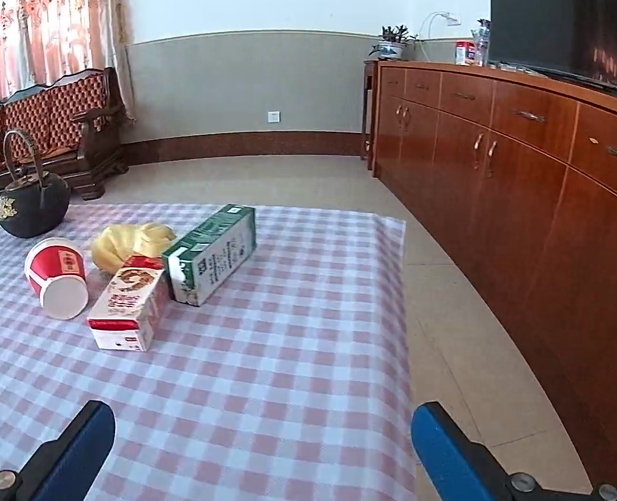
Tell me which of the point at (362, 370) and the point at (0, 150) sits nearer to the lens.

The point at (362, 370).

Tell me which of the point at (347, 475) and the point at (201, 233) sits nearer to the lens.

The point at (347, 475).

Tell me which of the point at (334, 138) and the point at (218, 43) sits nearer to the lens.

The point at (218, 43).

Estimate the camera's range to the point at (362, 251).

43.8 cm.

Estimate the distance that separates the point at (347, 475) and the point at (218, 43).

269.8 cm.

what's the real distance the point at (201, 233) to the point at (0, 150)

300.2 cm.

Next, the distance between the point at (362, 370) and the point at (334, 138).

260.1 cm.

